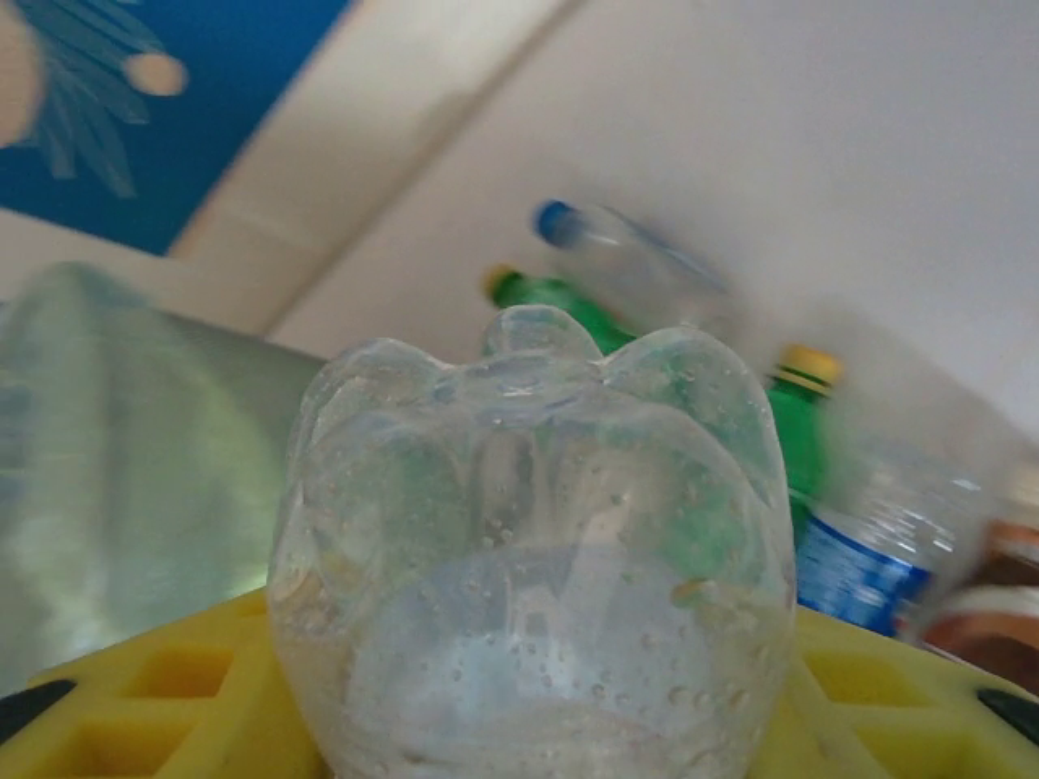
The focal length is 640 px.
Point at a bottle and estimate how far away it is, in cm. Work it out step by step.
Pixel: (655, 288)
Edge pixels: (610, 312), (653, 236)
Size in the image = √((653 − 610)² + (312 − 236)²) = 87 px
Actual size ≈ 5.4 cm
Distance = focal length × actual size / size in the image = 640 × 5.4 / 87 = 39.7 cm
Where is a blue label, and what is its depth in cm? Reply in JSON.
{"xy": [861, 585], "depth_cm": 27.6}
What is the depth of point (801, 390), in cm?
32.0
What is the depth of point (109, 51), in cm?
46.7
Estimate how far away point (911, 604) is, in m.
0.274
